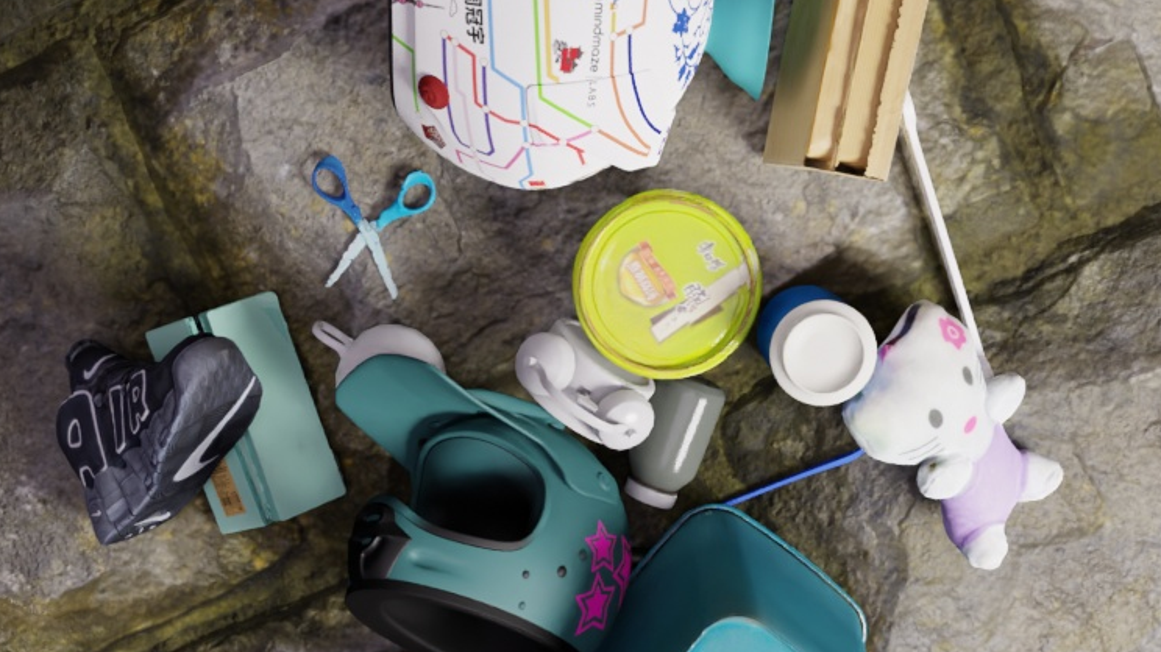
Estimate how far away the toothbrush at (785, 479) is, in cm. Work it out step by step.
Edges: (724, 504), (864, 451)
True size across the line of sight ~ 12.6 cm
Size in pixels = sqrt((864 - 724)**2 + (504 - 451)**2) = 150 px
Focal length ~ 1430 px
Distance = focal length * true size / size in pixels = 1430 * 12.6 / 150 = 120.1 cm
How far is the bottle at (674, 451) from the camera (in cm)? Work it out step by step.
Edges: (695, 379), (647, 505)
True size across the line of sight ~ 11.2 cm
Size in pixels = sqrt((695 - 647)**2 + (505 - 379)**2) = 135 px
Distance = focal length * true size / size in pixels = 1430 * 11.2 / 135 = 118.6 cm
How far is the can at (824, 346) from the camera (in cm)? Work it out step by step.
Edges: (815, 286), (815, 406)
True size across the line of sight ~ 9.5 cm
Size in pixels = 406 - 286 = 120 px
Distance = focal length * true size / size in pixels = 1430 * 9.5 / 120 = 113.2 cm
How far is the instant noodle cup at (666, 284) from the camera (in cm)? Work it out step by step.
Edges: (665, 188), (664, 379)
True size across the line of sight ~ 15.3 cm
Size in pixels = sqrt((665 - 664)**2 + (379 - 188)**2) = 191 px
Distance = focal length * true size / size in pixels = 1430 * 15.3 / 191 = 114.5 cm
